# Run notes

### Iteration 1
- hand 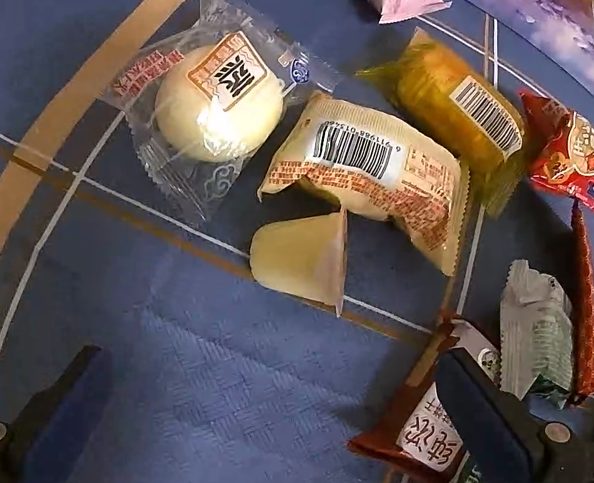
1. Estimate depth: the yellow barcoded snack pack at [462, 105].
17.9cm

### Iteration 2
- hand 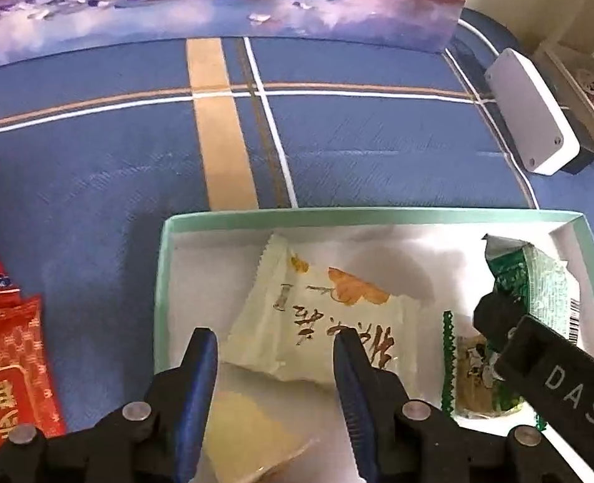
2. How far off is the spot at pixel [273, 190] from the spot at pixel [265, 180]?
0.7cm
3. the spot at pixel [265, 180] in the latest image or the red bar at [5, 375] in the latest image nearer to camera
The red bar at [5, 375] in the latest image

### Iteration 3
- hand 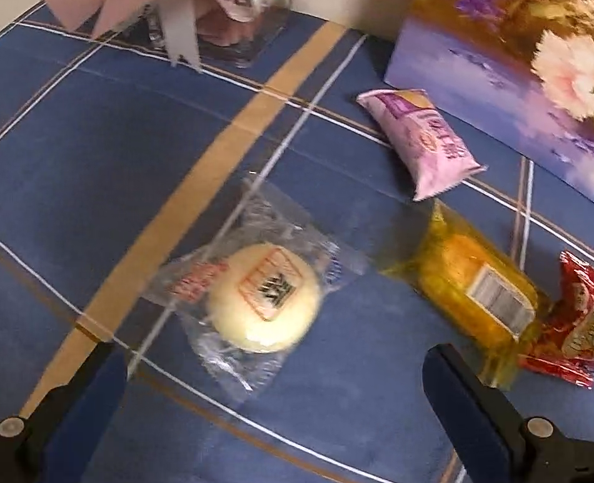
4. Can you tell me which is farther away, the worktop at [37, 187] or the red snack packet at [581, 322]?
The worktop
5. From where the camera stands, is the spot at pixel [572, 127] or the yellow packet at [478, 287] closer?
The yellow packet at [478, 287]
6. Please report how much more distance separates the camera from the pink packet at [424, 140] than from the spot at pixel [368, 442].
6.3cm

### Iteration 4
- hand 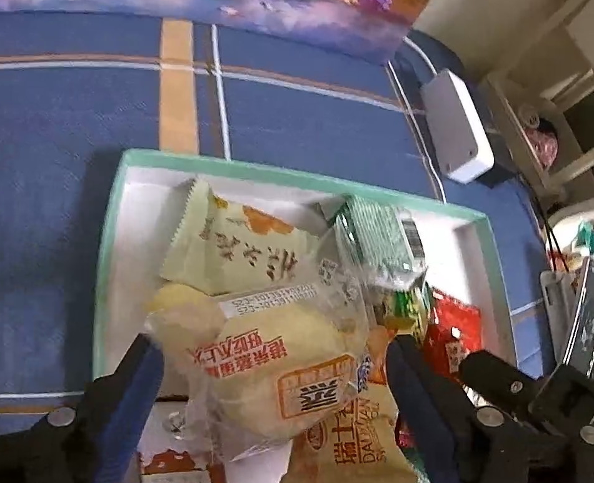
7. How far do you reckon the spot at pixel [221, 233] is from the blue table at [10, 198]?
12.9cm
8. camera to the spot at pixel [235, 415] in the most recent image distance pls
13.1cm
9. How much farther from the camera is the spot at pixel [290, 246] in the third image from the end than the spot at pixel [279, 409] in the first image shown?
3.2cm

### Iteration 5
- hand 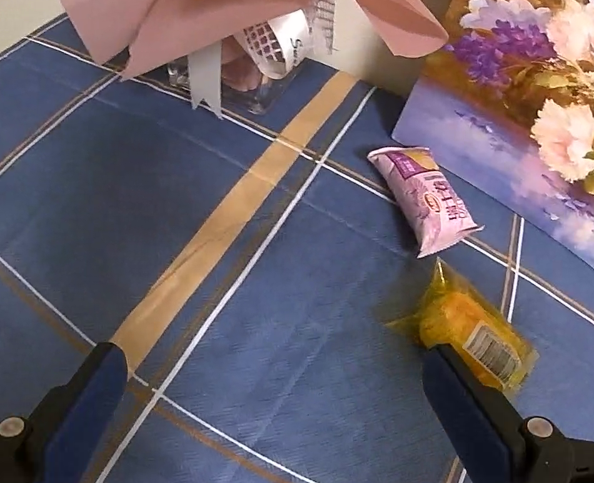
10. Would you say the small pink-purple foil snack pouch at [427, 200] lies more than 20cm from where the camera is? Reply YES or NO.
YES
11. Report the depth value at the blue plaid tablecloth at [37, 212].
25.0cm
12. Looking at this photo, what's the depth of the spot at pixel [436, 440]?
21.9cm

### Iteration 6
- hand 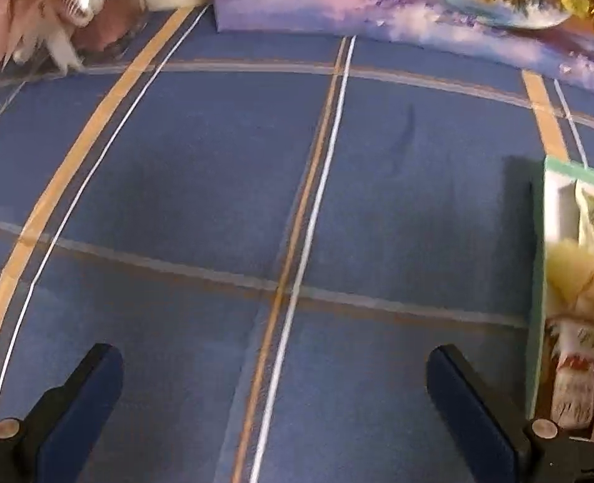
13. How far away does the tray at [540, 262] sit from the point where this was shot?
21.4cm
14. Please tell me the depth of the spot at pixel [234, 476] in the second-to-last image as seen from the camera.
18.8cm
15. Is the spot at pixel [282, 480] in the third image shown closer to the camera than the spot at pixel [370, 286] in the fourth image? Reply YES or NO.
YES
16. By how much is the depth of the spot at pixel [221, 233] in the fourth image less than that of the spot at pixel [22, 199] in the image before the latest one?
4.6cm
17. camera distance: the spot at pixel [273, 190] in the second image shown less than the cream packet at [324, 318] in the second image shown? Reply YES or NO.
NO
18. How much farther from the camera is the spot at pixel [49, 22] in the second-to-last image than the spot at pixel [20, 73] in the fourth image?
20.3cm
